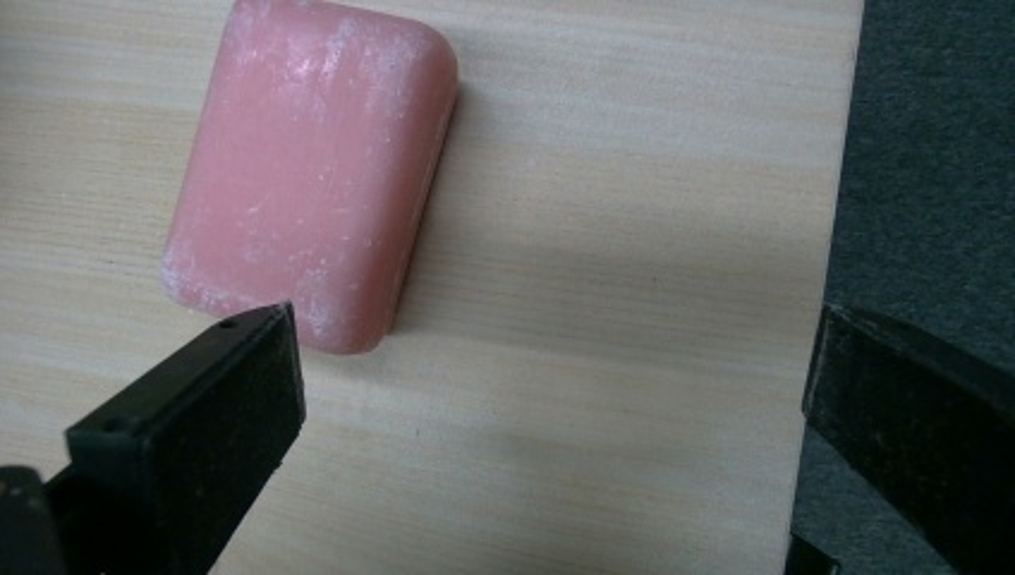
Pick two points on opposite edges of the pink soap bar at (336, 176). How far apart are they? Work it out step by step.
Real size ≈ 5.4 cm
Opposite edges: (197, 137), (423, 201)
Size in pixels = √((423 − 197)² + (201 − 137)²) = 235 px
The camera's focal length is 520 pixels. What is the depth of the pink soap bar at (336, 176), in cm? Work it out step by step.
Distance = focal length × real size ÷ size in pixels = 520 × 5.4 ÷ 235 = 11.9 cm
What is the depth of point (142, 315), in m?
0.152
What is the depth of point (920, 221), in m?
0.708
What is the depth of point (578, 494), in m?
0.133
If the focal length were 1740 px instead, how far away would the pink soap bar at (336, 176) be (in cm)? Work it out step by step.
Distance = focal length × real size ÷ size in pixels = 1740 × 5.4 ÷ 235 = 40.0 cm
